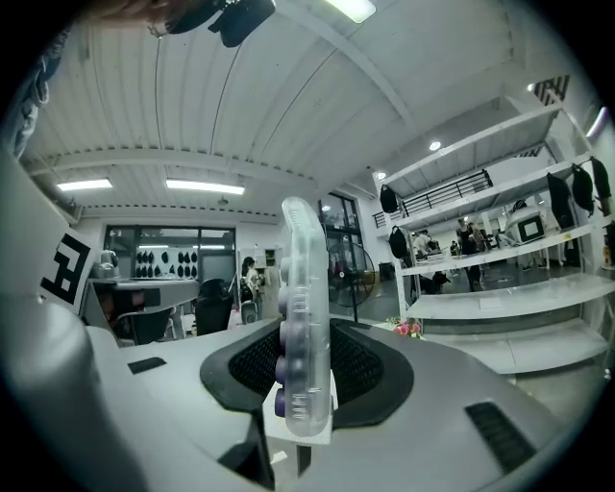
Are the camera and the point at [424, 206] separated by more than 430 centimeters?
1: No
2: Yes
2

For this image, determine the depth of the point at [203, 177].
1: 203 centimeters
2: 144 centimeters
1

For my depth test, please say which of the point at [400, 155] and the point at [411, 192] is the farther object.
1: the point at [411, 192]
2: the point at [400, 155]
2

